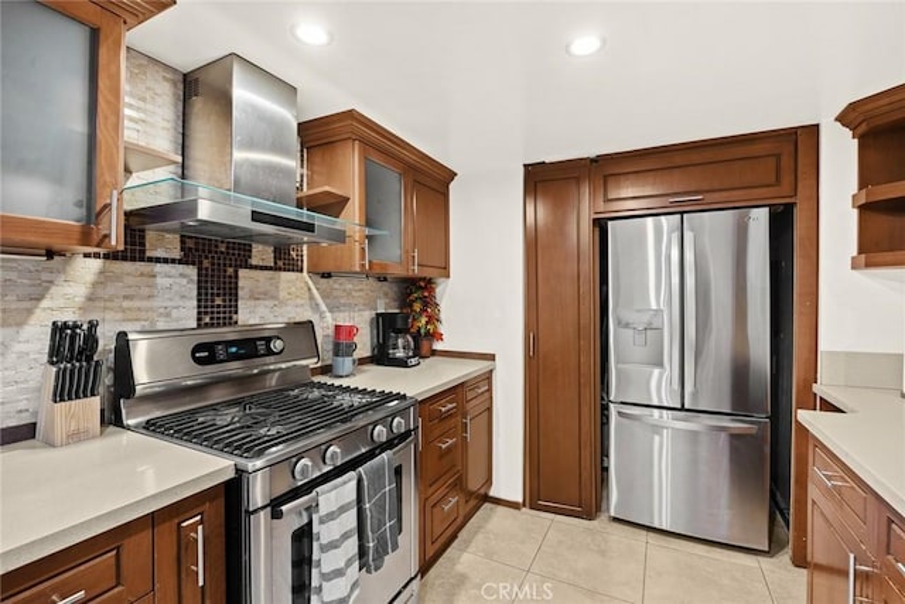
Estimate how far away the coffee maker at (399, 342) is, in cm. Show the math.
Opposite edges: (396, 311), (396, 366)
Actual size: about 34.9 cm
Apparent size = 366 - 311 = 55 px
Focal length: about 440 px
Depth = focal length * actual size / apparent size = 440 * 34.9 / 55 = 279.2 cm
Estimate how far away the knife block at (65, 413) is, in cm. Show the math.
Opposite edges: (62, 365), (62, 446)
Actual size: about 23.1 cm
Apparent size = 446 - 365 = 81 px
Depth = focal length * actual size / apparent size = 440 * 23.1 / 81 = 125.5 cm
